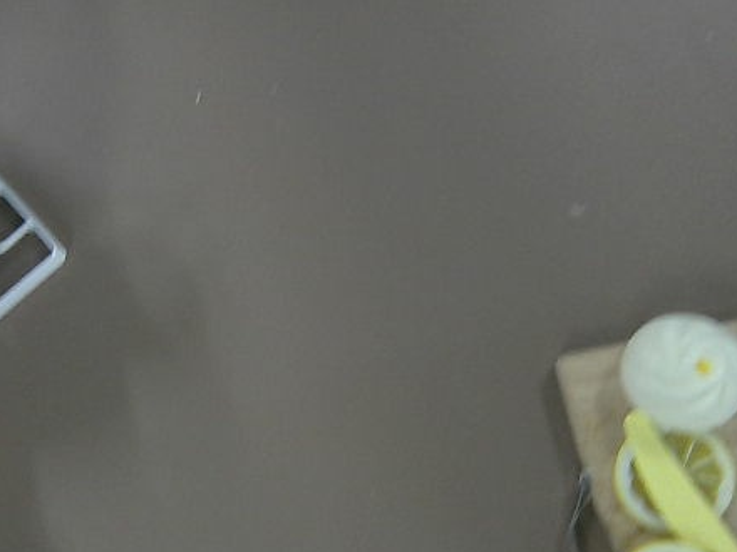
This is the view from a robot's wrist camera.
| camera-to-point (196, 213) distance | 406mm |
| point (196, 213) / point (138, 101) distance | 70mm |
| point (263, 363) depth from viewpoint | 393mm |
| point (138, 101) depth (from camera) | 417mm |
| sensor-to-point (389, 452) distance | 385mm |
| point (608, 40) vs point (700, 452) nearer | point (700, 452) |
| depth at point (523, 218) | 404mm |
